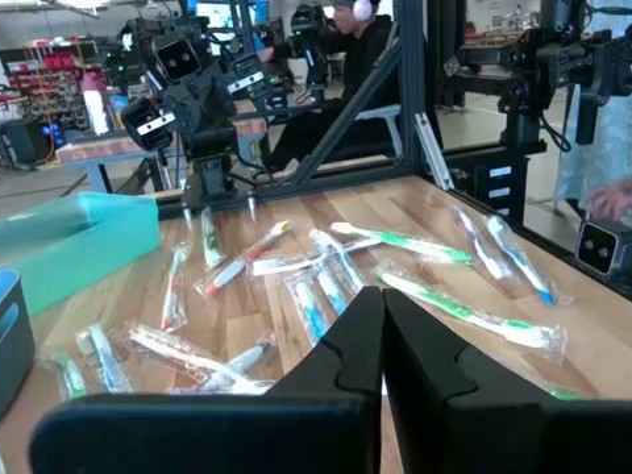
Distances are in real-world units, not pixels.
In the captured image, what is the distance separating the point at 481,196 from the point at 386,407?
0.640 m

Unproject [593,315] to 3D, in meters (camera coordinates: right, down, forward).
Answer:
(0.242, 0.068, 0.356)

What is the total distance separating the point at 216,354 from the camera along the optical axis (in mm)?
385

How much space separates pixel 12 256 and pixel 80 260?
7.46 inches

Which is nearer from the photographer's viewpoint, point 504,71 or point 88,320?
point 88,320

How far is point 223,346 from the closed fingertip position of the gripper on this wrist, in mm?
314

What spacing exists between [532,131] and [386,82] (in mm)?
315

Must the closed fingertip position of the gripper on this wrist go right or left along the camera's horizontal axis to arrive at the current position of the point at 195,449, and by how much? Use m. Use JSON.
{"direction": "left", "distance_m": 0.027}

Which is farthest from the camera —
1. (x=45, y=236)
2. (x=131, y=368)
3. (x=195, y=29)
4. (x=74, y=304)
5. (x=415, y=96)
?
(x=415, y=96)

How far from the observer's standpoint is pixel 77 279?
535 mm

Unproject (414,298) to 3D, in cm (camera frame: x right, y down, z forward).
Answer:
(9.8, 6.1, 41.9)

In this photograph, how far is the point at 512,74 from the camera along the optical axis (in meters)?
0.785

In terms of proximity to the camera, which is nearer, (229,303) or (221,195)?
(229,303)

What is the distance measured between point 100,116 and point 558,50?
179.5 cm

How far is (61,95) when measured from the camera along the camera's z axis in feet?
14.022

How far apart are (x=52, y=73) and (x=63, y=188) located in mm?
1151

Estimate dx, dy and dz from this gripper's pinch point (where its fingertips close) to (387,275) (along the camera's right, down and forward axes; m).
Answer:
(0.063, 0.023, 0.356)

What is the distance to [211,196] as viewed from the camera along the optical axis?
0.744 m

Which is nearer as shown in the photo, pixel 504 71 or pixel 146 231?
pixel 146 231

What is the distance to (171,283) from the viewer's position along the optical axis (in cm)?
51.9

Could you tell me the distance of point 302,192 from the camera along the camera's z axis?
773 millimetres

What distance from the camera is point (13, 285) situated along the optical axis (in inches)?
15.00

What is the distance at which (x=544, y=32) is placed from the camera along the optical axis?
715 millimetres

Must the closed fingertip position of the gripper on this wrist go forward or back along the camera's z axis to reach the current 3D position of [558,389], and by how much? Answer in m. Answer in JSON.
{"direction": "forward", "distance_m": 0.181}

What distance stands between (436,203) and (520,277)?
245mm

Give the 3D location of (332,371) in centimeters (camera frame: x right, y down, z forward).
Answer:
(0.3, 2.0, 6.4)

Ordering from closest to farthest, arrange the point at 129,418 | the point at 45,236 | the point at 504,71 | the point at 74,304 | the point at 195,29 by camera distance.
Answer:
the point at 129,418
the point at 74,304
the point at 195,29
the point at 45,236
the point at 504,71
